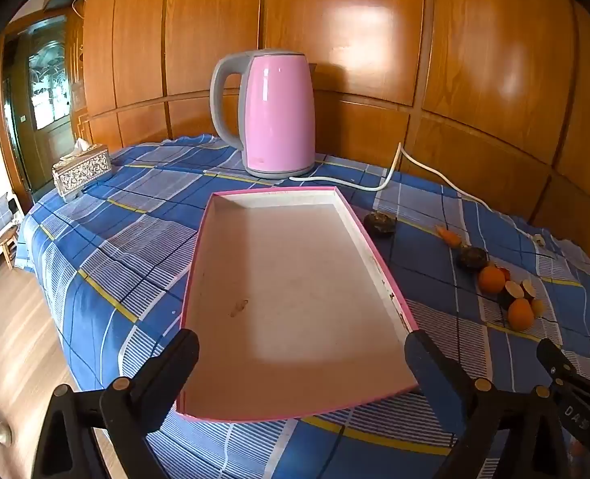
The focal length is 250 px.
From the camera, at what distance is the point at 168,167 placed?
20.75 inches

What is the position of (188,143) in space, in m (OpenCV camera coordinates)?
(-0.327, -0.301, 0.677)

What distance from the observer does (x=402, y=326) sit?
193 mm

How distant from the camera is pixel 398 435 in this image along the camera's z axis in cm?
13.0

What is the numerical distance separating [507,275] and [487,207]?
0.24m

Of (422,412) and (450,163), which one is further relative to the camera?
(450,163)

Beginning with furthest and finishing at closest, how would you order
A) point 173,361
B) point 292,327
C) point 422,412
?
1. point 292,327
2. point 422,412
3. point 173,361

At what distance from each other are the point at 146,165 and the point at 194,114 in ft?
0.82

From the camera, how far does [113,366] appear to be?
7.05 inches

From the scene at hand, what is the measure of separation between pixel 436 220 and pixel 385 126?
0.26 meters

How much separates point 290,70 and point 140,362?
451 millimetres

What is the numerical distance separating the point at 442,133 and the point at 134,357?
643 mm

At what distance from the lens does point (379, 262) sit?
24.0 cm

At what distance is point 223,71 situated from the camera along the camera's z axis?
339 millimetres

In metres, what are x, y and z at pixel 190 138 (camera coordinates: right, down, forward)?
(-0.335, -0.329, 0.707)

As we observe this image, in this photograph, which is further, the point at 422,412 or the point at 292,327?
the point at 292,327

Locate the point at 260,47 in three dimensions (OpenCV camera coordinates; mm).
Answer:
(-89, -486, 486)

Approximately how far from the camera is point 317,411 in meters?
0.13

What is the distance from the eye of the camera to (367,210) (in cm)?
37.5

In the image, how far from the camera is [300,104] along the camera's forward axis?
0.39 meters

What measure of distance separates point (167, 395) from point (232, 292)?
6.64 inches

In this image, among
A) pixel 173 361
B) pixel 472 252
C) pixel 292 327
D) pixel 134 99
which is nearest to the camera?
pixel 173 361

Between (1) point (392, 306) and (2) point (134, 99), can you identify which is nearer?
(1) point (392, 306)
